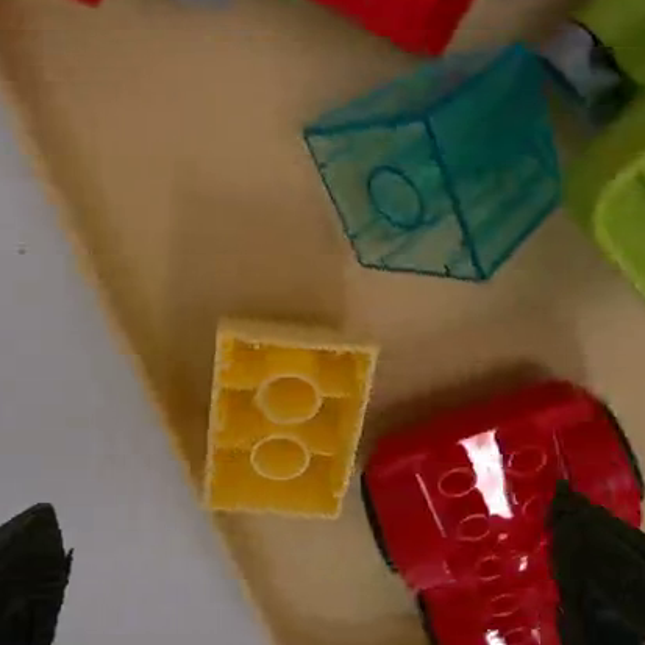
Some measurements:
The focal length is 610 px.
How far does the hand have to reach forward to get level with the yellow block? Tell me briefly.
4.2 centimetres in the pointing direction.

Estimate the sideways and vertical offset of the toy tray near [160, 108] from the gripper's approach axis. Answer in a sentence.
The gripper should go 3.0 centimetres to the left and 5.5 centimetres up.

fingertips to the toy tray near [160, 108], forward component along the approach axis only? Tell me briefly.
About 5.8 centimetres along the axis.

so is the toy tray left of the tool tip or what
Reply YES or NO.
YES

